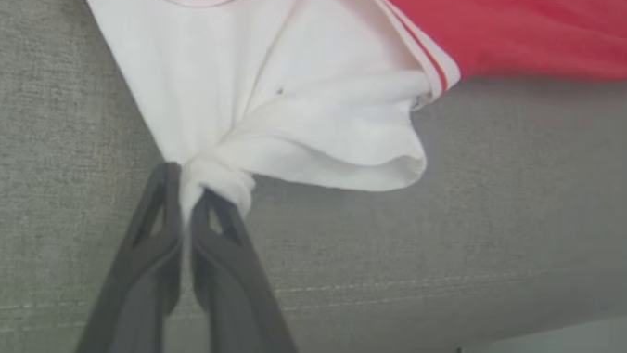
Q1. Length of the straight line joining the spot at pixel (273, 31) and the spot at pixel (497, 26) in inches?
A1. 5.6

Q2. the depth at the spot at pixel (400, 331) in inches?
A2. 8.0

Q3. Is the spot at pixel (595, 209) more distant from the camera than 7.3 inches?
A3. yes

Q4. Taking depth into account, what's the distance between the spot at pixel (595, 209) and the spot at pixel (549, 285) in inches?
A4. 2.4

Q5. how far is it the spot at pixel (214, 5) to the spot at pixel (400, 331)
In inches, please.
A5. 5.9

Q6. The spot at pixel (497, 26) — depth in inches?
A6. 9.8

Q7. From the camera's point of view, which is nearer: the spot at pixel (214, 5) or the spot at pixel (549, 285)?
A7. spot at pixel (214, 5)

